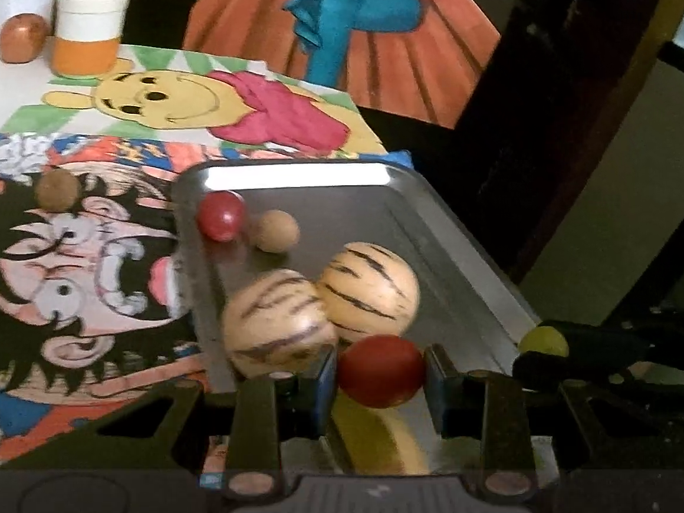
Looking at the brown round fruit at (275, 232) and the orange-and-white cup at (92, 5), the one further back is the orange-and-white cup.
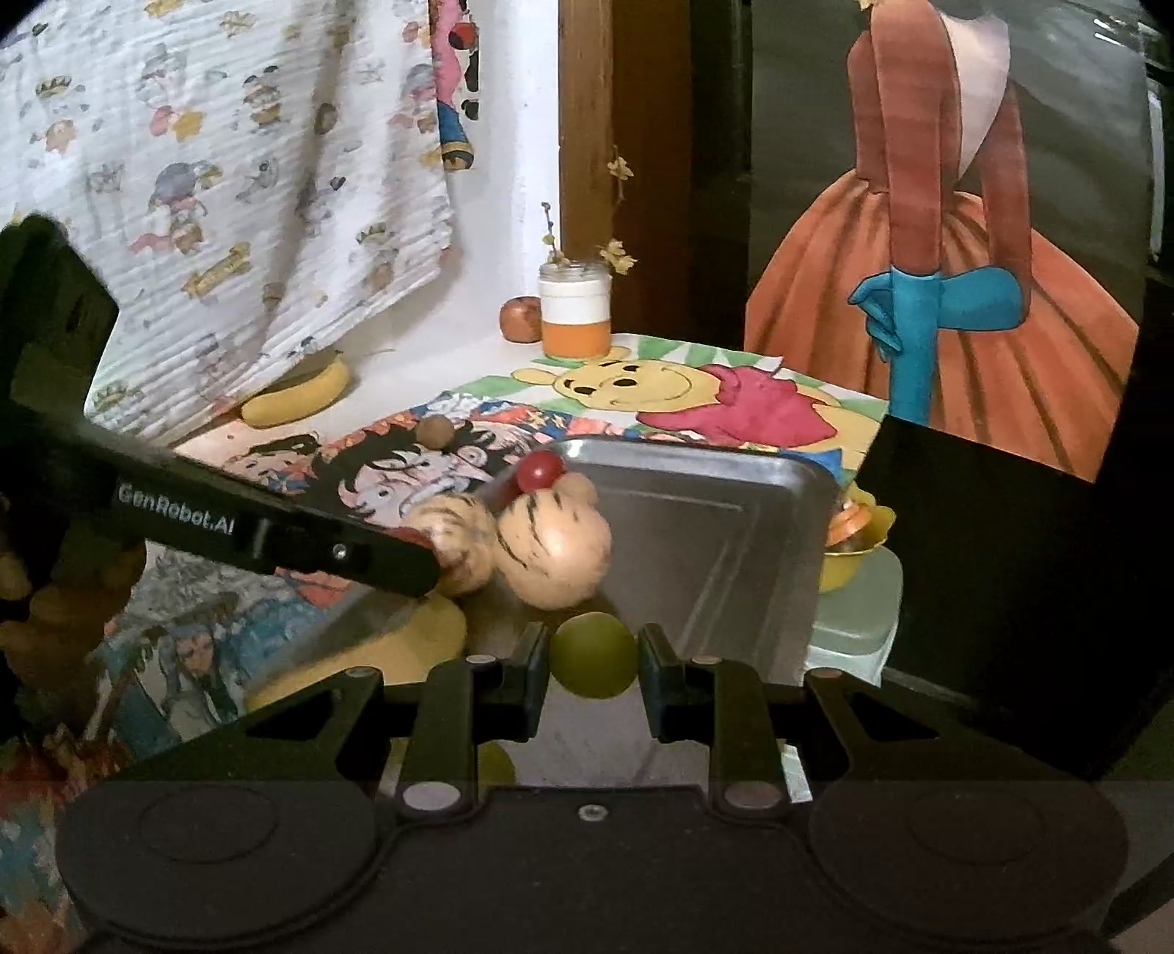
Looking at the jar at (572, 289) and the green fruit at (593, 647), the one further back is the jar.
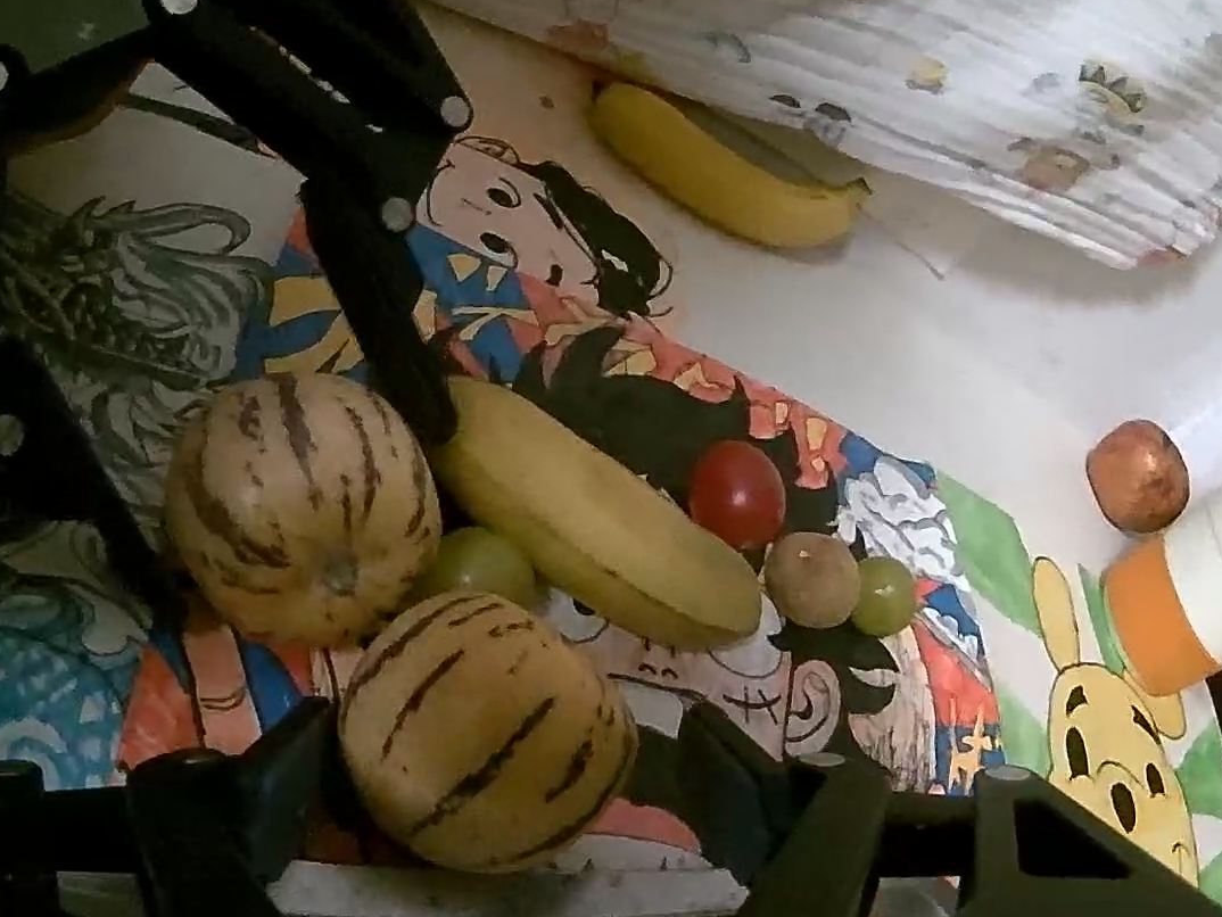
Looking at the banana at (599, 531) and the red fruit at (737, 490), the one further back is the red fruit.
